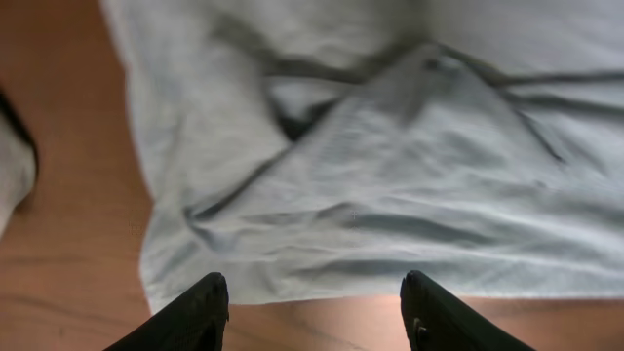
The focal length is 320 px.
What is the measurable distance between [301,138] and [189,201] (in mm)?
87

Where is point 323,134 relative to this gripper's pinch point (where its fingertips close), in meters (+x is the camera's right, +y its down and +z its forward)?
(0.006, -0.056, 0.073)

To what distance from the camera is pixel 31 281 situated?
267mm

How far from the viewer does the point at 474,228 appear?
0.173 meters

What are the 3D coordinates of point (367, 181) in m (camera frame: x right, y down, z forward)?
(0.029, 0.003, 0.174)

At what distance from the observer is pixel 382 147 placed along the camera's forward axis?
0.541 ft

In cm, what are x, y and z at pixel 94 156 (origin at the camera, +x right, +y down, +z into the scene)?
(-14.3, -1.3, 20.3)

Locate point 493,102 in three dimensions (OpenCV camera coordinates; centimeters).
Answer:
(8.3, -3.4, 14.7)

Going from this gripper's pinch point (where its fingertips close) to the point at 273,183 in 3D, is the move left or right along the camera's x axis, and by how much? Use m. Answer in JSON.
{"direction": "left", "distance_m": 0.023}

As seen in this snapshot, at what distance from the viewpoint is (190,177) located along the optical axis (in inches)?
7.68

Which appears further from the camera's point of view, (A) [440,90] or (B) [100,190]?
(B) [100,190]

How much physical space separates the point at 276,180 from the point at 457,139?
0.326ft

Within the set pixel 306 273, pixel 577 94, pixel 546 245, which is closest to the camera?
pixel 577 94

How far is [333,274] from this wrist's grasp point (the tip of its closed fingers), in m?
0.112

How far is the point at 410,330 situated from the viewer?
0.087m

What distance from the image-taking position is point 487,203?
16.6cm

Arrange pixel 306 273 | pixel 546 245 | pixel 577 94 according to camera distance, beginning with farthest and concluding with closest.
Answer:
1. pixel 306 273
2. pixel 546 245
3. pixel 577 94

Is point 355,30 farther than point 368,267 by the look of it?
No

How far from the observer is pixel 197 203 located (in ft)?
0.662

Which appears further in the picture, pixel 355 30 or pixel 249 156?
pixel 249 156

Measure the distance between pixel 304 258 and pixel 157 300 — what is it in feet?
0.435

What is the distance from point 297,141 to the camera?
0.173m

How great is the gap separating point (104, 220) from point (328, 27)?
20.0 cm

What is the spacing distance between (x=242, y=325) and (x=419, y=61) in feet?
0.709

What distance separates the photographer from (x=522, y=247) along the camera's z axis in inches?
6.76

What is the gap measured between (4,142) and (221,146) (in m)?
0.135

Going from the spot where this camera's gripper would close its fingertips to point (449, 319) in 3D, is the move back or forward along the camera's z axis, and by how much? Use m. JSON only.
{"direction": "back", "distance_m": 0.031}
